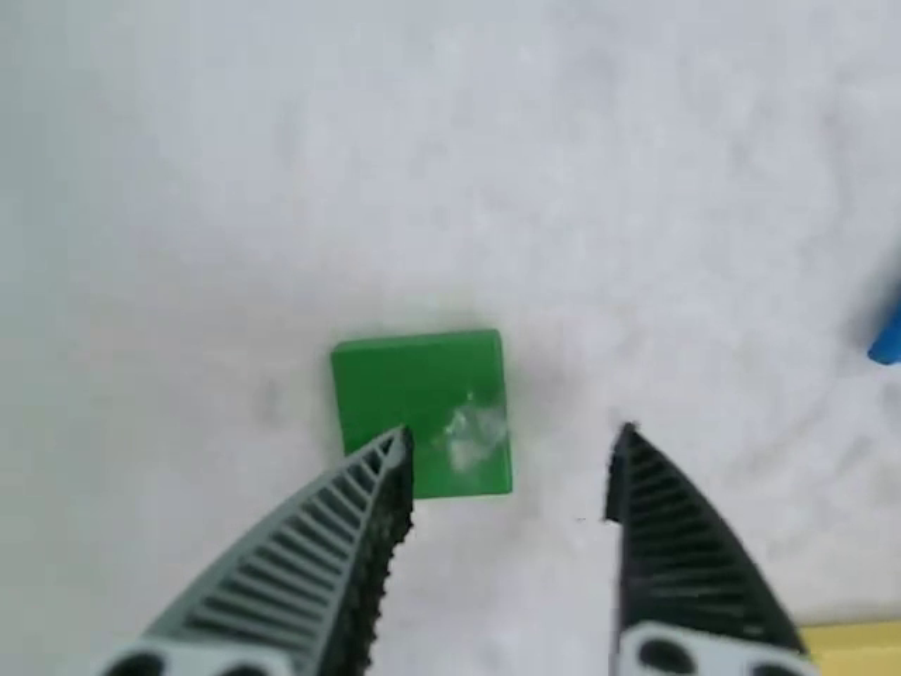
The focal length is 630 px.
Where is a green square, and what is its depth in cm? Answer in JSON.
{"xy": [424, 409], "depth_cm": 13.6}
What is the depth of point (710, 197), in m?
0.13
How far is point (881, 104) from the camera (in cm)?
12.6
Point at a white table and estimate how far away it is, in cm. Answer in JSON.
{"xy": [634, 169], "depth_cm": 13.0}
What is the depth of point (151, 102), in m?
0.13
